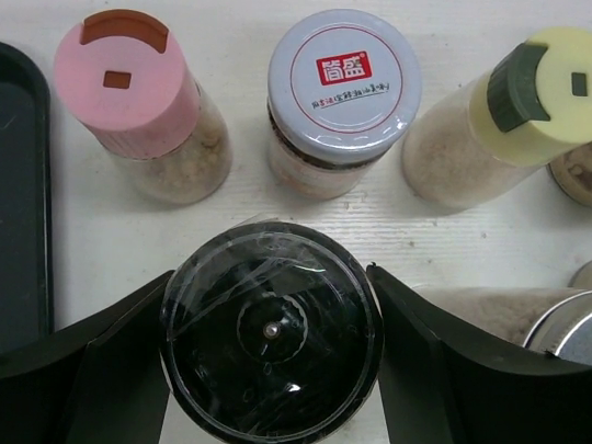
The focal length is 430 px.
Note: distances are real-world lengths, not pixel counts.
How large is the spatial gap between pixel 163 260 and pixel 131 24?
0.13m

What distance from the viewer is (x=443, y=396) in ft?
0.24

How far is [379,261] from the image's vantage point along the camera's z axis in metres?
0.26

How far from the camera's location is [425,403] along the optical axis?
8.4 centimetres

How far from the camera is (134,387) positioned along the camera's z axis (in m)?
0.10

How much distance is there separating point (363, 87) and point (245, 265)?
9.1 cm

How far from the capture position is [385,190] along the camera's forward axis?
0.858 ft

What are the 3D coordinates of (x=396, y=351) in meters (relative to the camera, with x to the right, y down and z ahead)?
(0.025, 0.032, 0.106)

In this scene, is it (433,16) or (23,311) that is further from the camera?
(433,16)

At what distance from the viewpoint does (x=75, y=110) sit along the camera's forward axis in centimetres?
14.8

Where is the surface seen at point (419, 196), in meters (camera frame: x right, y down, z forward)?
(0.075, -0.015, 0.262)

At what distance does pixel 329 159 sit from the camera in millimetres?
173

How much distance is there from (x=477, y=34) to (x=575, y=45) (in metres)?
0.13

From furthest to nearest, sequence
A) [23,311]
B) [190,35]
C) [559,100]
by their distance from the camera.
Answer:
[190,35]
[23,311]
[559,100]

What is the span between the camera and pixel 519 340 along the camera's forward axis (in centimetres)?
11.9

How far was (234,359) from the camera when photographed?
0.368 feet

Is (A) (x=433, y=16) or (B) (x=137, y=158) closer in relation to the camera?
(B) (x=137, y=158)

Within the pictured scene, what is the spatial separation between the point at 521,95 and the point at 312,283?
0.11 meters

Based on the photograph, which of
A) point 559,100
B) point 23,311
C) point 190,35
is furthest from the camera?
point 190,35

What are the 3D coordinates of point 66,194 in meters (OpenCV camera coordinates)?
(-0.134, -0.016, 0.248)

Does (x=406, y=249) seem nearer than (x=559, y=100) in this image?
No

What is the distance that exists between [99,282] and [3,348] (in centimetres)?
6.2

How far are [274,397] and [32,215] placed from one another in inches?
8.09
